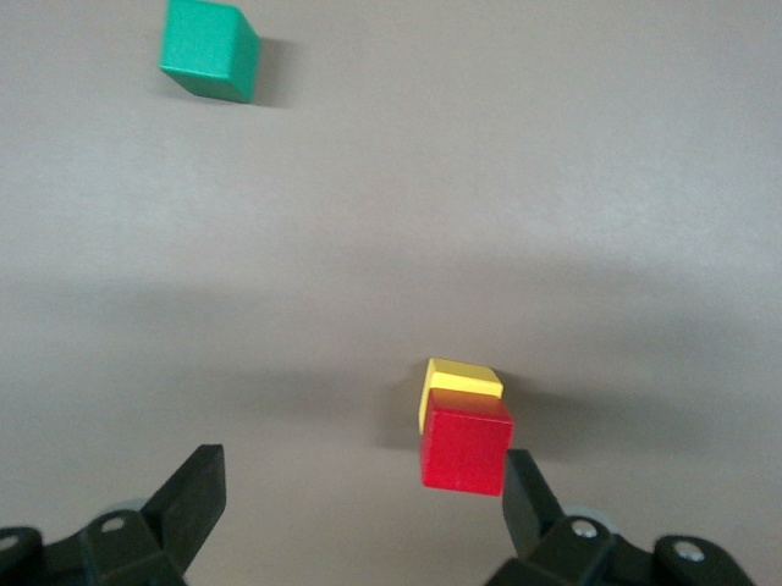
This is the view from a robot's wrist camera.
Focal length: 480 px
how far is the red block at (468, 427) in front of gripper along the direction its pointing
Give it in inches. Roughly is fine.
The red block at (468, 427) is 5 in ahead.
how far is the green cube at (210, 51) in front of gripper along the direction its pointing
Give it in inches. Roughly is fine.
The green cube at (210, 51) is 7 in ahead.
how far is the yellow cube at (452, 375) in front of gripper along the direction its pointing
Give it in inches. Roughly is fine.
The yellow cube at (452, 375) is 7 in ahead.
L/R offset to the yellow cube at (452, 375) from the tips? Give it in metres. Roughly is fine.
0.05 m to the right, roughly.
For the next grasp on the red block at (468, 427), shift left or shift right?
That's right.
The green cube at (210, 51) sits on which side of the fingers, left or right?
Left, that's it.
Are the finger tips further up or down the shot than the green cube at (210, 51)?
In the shot, the finger tips appear further down.
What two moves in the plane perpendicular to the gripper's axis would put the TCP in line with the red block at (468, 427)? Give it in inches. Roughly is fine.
To line the gripper up with the red block at (468, 427) in its own frame, it should move 2 in to the right and 1 in down.
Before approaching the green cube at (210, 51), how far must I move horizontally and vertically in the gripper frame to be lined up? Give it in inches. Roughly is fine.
Move the gripper 5 in to the left and 8 in up.
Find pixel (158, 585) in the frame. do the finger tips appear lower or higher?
The finger tips are higher in the frame.
